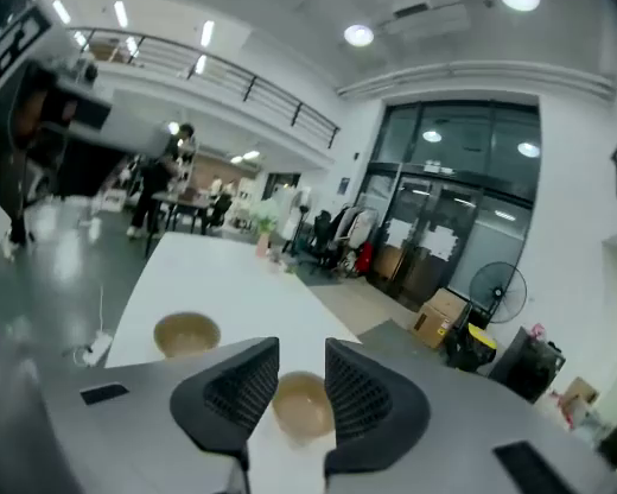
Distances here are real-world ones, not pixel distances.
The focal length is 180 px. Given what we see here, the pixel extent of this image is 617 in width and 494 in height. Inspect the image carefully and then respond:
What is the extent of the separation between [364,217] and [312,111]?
3.59 meters

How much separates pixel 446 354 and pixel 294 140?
5560 millimetres

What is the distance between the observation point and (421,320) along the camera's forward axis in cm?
239.2

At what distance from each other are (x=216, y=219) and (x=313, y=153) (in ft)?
10.59

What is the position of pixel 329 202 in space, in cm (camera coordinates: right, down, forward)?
(61.9, -132.0, 525.0)

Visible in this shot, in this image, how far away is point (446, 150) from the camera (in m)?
3.12

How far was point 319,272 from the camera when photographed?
12.383 feet

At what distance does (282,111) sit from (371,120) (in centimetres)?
245.8

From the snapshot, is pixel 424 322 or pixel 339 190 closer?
pixel 424 322

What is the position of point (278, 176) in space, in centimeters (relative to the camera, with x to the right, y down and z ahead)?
(-130.8, -309.9, 753.6)

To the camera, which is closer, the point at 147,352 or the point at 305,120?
the point at 147,352

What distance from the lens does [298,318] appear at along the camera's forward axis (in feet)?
1.78

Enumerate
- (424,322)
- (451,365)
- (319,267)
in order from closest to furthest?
(451,365) → (424,322) → (319,267)

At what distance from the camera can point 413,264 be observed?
3.50 m

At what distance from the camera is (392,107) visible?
13.825ft

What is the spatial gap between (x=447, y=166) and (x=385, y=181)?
1537 millimetres

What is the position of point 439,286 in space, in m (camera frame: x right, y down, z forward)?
(2.539, 0.753, 3.019)

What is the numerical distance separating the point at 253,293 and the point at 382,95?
610.0cm

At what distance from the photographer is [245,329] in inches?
16.39

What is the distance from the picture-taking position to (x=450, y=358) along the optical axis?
191.5 cm

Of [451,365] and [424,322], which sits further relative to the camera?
[424,322]

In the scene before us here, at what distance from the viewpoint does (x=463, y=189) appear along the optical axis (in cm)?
283.2

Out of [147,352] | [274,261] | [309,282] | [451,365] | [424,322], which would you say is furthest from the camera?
[309,282]
